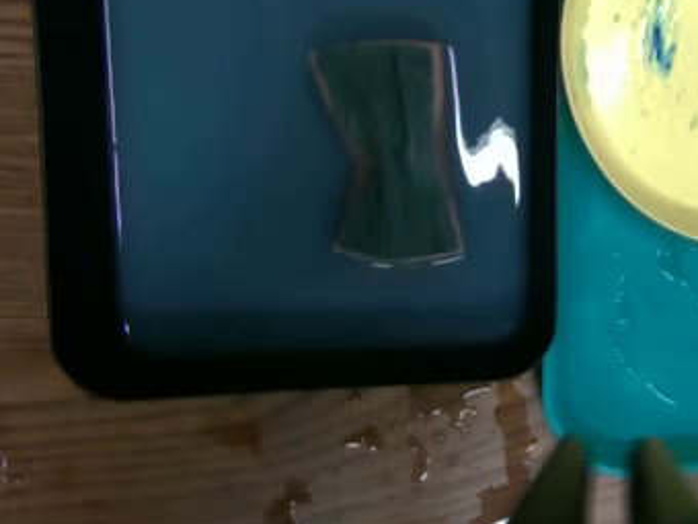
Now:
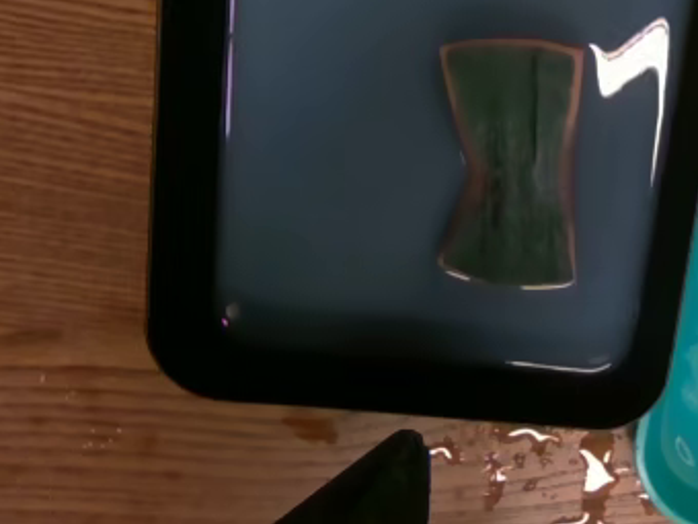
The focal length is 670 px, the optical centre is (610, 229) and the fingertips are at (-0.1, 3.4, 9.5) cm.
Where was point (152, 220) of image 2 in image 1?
[48, 249]
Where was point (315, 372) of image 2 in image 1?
[227, 373]
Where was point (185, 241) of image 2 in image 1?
[84, 258]
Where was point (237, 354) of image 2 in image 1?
[145, 361]
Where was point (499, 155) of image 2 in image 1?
[374, 141]
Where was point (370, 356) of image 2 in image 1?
[280, 351]
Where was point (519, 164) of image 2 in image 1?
[393, 147]
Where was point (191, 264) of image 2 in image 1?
[92, 280]
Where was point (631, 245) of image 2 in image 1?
[511, 213]
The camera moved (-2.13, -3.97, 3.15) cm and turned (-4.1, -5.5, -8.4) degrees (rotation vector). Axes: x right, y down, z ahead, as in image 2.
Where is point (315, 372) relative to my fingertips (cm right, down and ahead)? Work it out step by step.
Match in image 1: (227, 373)
Lens distortion: small
Corrected for the turn = (227, 373) rotated by (4.1, 5.5, 8.4) degrees = (299, 269)
Parallax in y = 269 - 372 = -103 px
Pixels from centre = 269 - 229 = 40 px
Depth = (focal length · move down - pixels from centre · move ahead) / parallax = (670 · (-3.97) - 40 · 3.15) / (-103) = (-2659.9 - 126) / (-103) = -2785.9 / (-103) = 27.0 cm
Right of the camera = (x - centre x) · depth / focal length = (315 - 610) · 27.0 / 670 = -11.9 cm
Down from the camera = (y - centre y) · depth / focal length = (372 - 229) · 27.0 / 670 = 5.8 cm
From the fingertips = (right, down, depth) - fingertips = (-11.9, 5.8, 27.0) - (-0.1, 3.4, 9.5) = (-11.8, 2.4, 17.5) cm
Between the fingers? no
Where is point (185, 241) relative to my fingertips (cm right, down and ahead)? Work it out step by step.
Match in image 1: (84, 258)
Lens distortion: small
Corrected for the turn = (84, 258) rotated by (4.1, 5.5, 8.4) degrees = (184, 142)
Parallax in y = 142 - 241 = -99 px
Pixels from centre = 142 - 229 = -87 px
Depth = (focal length · move down - pixels from centre · move ahead) / parallax = (670 · (-3.97) - (-87) · 3.15) / (-99) = (-2659.9 - (-274.05)) / (-99) = -2385.85 / (-99) = 24.1 cm
Right of the camera ≈ -15.5 cm
Down from the camera ≈ 0.4 cm
From the fingertips = (right, down, depth) - fingertips = (-15.5, 0.4, 24.1) - (-0.1, 3.4, 9.5) = (-15.4, -3.0, 14.6) cm
Between the fingers? no
